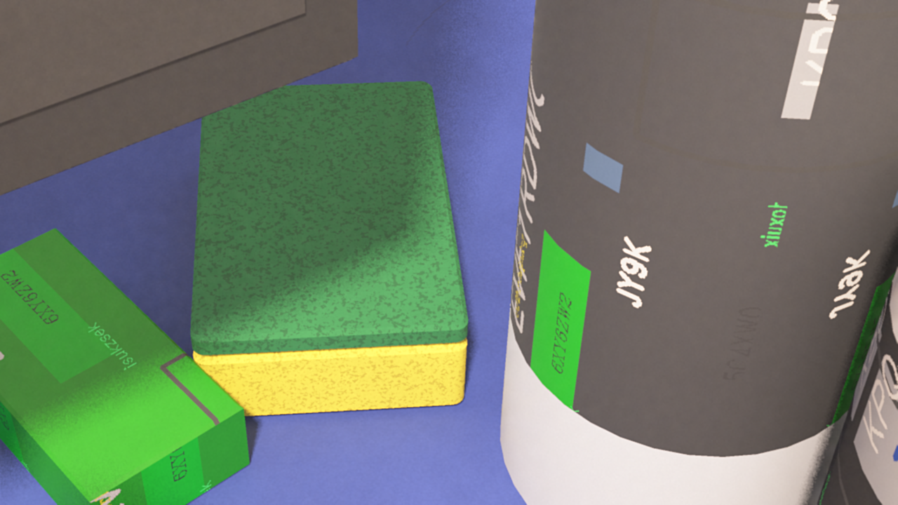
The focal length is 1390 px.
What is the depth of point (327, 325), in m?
0.305
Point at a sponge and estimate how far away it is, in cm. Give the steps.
Position in the image: (328, 252)
Edges: (194, 254), (455, 240)
Apparent size = √((455 − 194)² + (254 − 240)²) = 261 px
Physical size ≈ 6.1 cm
Distance from the camera = focal length × physical size / apparent size = 1390 × 6.1 / 261 = 32.5 cm
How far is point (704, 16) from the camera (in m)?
0.203
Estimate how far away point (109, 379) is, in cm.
30.1
